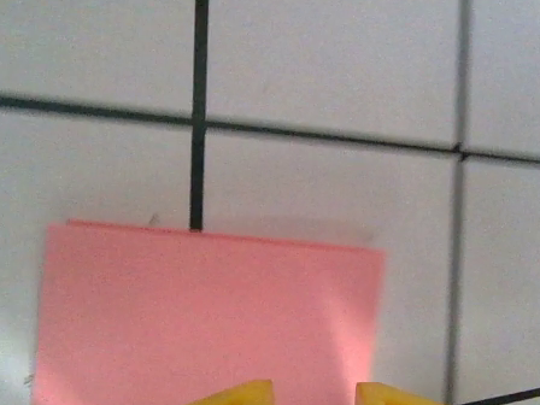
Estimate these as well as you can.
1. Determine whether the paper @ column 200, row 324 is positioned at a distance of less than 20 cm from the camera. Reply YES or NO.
YES
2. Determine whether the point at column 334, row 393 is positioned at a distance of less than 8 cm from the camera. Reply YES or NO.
NO
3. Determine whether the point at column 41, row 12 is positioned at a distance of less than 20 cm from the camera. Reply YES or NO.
YES
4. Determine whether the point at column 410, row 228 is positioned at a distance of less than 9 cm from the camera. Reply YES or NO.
NO
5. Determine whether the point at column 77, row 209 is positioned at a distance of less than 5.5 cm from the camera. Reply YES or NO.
NO
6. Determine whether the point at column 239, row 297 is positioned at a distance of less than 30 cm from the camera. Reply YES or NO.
YES
